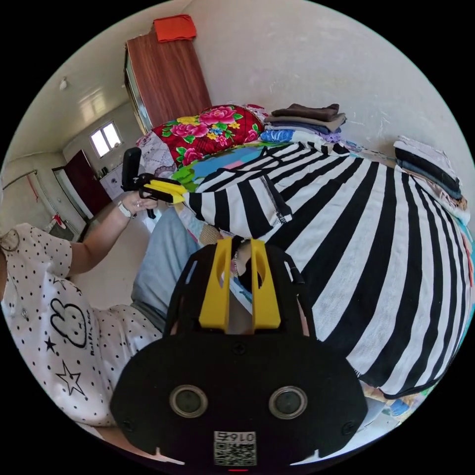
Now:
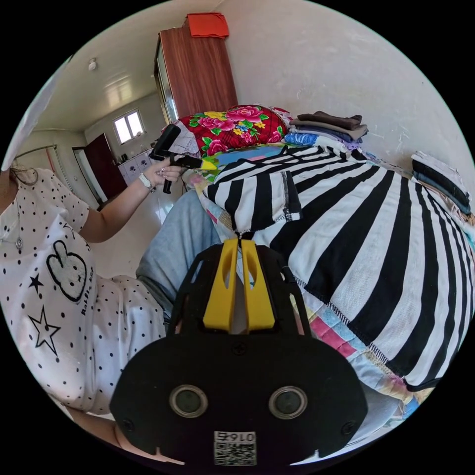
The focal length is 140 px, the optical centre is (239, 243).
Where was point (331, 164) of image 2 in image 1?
[312, 163]
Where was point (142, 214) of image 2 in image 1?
[129, 228]
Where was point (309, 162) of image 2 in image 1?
[290, 164]
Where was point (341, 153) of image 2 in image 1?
[322, 147]
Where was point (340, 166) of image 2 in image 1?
[321, 165]
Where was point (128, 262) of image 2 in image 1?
[123, 280]
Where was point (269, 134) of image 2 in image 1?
[244, 134]
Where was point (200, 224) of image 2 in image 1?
[184, 242]
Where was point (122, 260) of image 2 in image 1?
[116, 277]
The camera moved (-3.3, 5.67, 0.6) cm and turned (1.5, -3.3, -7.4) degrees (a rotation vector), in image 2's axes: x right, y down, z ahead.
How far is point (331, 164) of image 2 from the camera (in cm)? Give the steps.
In image 1: (312, 163)
Lens distortion: too large to triangulate
Depth ≈ 42.1 cm
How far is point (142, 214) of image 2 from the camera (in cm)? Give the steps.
In image 1: (129, 228)
Lens distortion: too large to triangulate
Depth ≈ 203.0 cm
